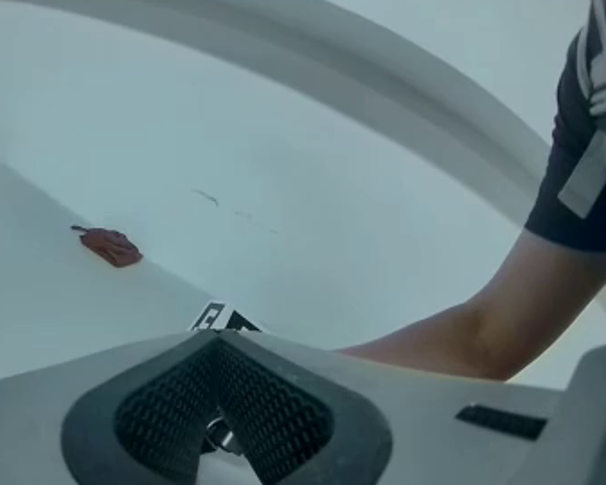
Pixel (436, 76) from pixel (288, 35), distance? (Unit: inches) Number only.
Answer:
13.9
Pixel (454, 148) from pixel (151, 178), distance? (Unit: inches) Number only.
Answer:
29.8
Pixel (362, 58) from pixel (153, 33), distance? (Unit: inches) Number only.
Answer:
21.5
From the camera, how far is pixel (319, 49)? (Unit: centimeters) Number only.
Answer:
57.6
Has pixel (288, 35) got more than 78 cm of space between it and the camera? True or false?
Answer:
false
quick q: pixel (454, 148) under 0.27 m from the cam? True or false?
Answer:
false
